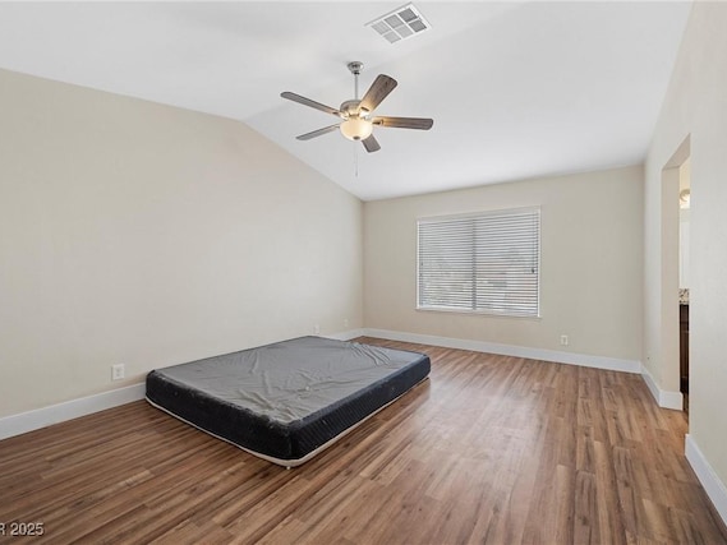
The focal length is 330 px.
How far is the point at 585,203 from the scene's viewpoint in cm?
417

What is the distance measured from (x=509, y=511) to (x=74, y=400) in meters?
3.47

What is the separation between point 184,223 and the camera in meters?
3.71

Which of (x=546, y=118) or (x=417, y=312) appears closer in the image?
(x=546, y=118)

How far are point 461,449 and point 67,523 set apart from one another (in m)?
2.24

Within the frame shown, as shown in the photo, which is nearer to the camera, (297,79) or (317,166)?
(297,79)

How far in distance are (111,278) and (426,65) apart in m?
3.39

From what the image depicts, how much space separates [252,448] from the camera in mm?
2326

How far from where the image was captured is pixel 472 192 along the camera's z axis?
16.6ft

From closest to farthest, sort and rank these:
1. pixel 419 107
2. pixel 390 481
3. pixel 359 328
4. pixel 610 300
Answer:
1. pixel 390 481
2. pixel 419 107
3. pixel 610 300
4. pixel 359 328

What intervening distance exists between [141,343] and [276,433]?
203 cm

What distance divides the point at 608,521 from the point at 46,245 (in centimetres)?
423

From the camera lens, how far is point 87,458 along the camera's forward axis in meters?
2.35

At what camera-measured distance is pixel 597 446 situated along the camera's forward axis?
2.27 metres

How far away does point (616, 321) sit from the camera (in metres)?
3.96

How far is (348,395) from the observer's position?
266 centimetres

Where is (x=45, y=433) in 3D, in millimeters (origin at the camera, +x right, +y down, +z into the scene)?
(-2444, 1241, 2721)

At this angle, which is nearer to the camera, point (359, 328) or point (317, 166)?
point (317, 166)

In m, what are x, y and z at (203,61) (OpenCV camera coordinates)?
(-1.30, -1.72, 2.81)

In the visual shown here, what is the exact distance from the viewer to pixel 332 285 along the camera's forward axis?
558 cm

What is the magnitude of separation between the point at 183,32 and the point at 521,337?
16.1 ft

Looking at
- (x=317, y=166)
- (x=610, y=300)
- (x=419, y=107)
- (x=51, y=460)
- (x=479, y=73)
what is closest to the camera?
(x=51, y=460)

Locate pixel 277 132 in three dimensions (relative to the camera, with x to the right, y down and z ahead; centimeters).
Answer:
(-107, -178, 429)
